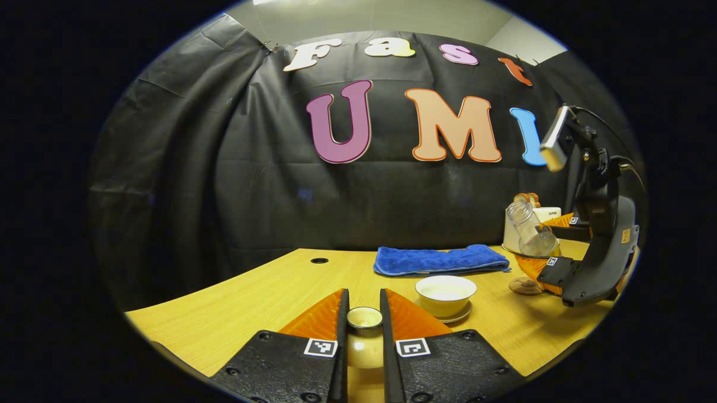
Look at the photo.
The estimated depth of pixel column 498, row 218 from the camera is 539 mm.
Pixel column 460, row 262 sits 357 mm from the camera.
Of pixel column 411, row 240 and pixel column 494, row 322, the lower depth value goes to pixel column 494, row 322.
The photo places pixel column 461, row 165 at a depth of 557 mm.
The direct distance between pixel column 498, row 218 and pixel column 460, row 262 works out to 336 mm.
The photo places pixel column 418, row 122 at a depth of 570 mm.
